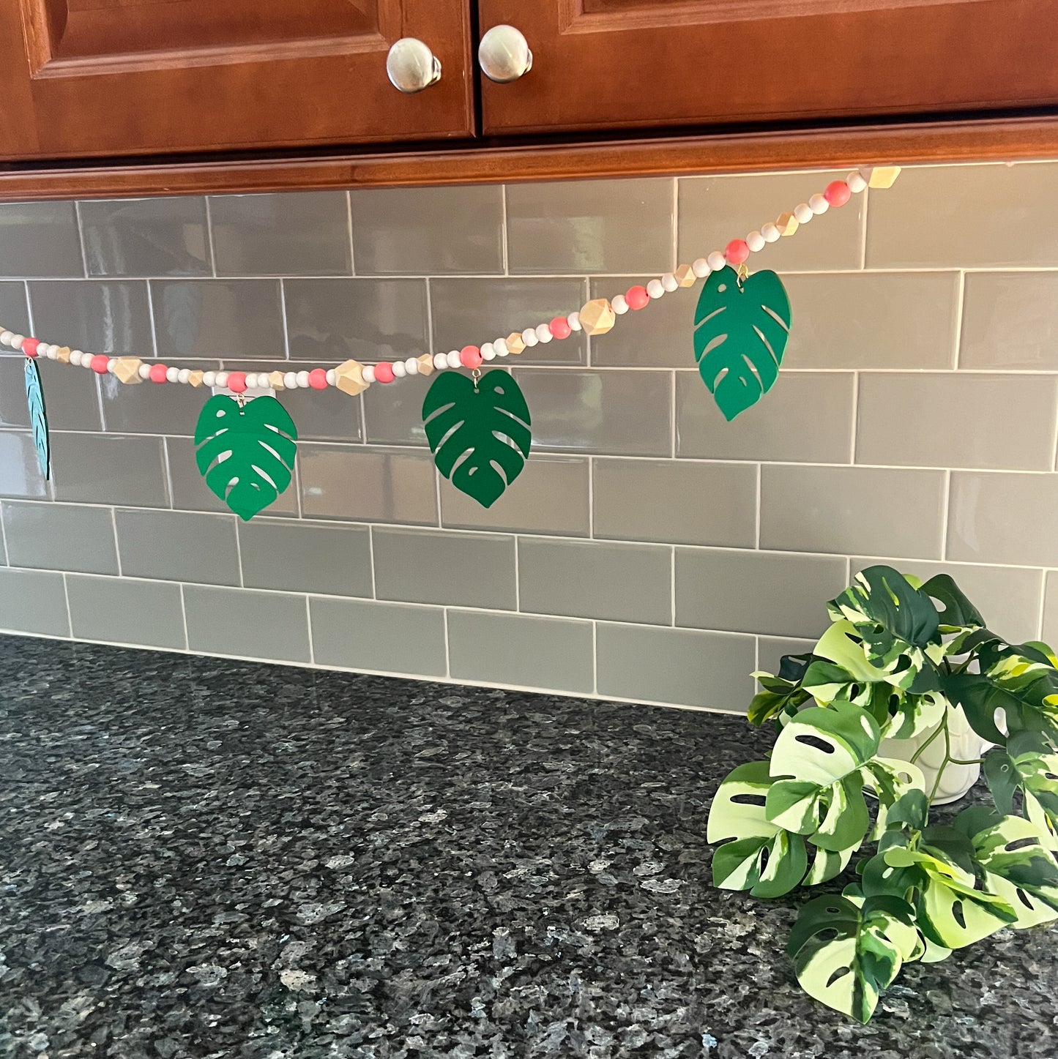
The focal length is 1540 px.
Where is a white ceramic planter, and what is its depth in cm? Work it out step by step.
Location: (935, 757)
Opposite edges: (879, 746), (980, 765)
Apparent size = sqrt((980 - 879)**2 + (765 - 746)**2) = 103 px
Real size ~ 7.7 cm
Distance = focal length * real size / apparent size = 1540 * 7.7 / 103 = 115.1 cm
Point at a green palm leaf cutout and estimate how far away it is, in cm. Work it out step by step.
Location: (740, 337)
Opposite edges: (731, 419), (751, 275)
Apparent size = sqrt((751 - 731)**2 + (419 - 275)**2) = 145 px
Real size ~ 10.8 cm
Distance = focal length * real size / apparent size = 1540 * 10.8 / 145 = 114.7 cm
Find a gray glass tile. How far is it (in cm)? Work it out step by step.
Location: (851, 511)
Opposite edges: (761, 506), (941, 514)
Apparent size = sqrt((941 - 761)**2 + (514 - 506)**2) = 180 px
Real size ~ 14.9 cm
Distance = focal length * real size / apparent size = 1540 * 14.9 / 180 = 127.5 cm
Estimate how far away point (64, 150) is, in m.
1.057
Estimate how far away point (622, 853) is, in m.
1.148
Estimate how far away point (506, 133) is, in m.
0.979
